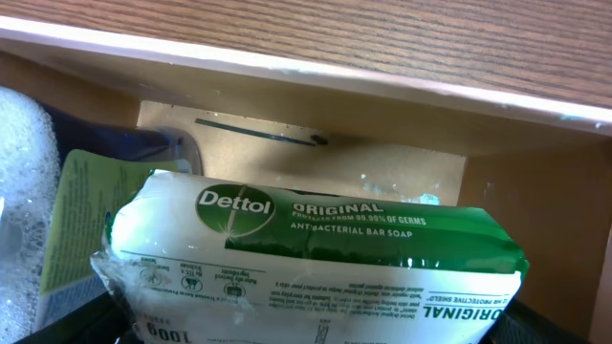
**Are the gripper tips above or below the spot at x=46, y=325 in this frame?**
above

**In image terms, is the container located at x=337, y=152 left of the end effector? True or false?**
false

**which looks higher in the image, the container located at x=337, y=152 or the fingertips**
the container located at x=337, y=152

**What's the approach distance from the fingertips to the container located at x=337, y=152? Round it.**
9 cm

